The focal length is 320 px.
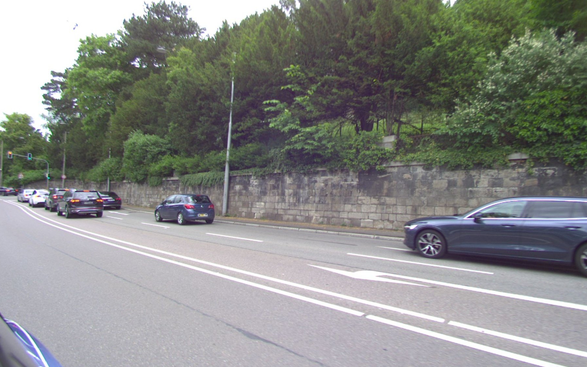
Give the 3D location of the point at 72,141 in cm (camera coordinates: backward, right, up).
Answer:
(-5245, -3565, 662)

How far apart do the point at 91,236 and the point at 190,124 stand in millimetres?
14362

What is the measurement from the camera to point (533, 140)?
9.22 m

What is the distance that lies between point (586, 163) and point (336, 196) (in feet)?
25.9

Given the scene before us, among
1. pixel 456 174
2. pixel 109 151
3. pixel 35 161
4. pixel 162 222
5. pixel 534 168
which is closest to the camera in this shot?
pixel 534 168

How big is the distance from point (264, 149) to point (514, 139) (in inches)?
429

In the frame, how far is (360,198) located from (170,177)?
663 inches

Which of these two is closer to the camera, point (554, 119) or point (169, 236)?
point (554, 119)

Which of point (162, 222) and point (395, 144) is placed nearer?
point (395, 144)

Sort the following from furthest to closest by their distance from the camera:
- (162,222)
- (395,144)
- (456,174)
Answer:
(162,222), (395,144), (456,174)

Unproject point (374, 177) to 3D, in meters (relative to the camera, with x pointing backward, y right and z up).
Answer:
(-12.57, 3.12, 0.23)

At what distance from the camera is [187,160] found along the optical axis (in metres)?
25.0

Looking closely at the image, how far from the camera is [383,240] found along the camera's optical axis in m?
10.1

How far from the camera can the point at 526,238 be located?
6222mm

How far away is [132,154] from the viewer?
96.2ft

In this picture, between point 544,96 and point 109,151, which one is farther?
point 109,151

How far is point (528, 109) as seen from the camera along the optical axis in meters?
9.00

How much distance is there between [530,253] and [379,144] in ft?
22.7

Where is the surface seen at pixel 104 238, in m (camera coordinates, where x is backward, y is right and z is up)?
(-10.48, -6.10, -1.73)

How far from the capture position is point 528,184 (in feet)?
30.7

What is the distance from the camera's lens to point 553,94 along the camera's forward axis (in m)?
8.62

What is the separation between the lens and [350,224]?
1305 centimetres

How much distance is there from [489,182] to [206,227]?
36.6 feet
